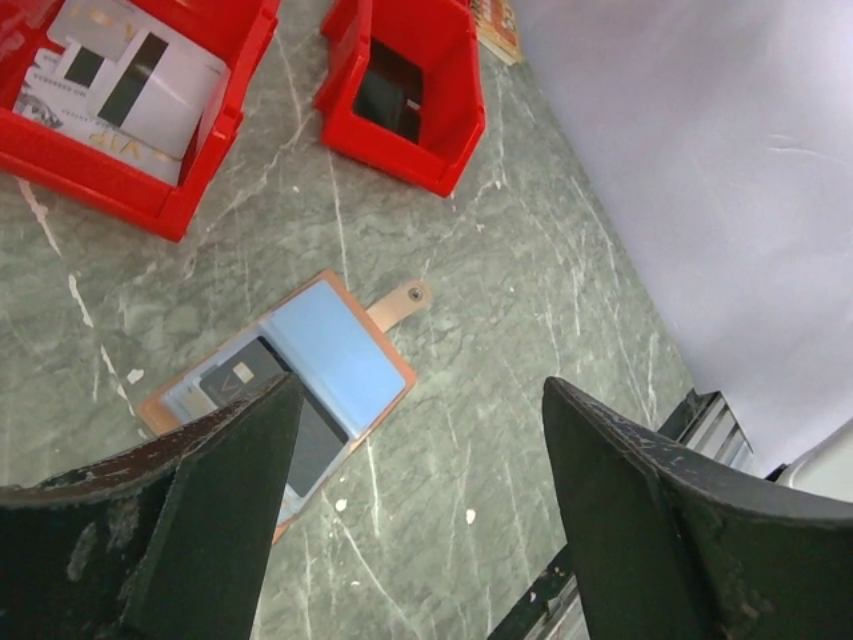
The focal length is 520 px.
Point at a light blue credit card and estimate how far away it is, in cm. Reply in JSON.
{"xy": [332, 350], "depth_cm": 34.6}
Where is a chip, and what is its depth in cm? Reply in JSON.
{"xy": [241, 371], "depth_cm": 29.6}
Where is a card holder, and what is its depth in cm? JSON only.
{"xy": [389, 398], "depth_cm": 36.1}
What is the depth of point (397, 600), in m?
0.327
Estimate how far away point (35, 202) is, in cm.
27.8
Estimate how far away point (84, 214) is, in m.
0.292
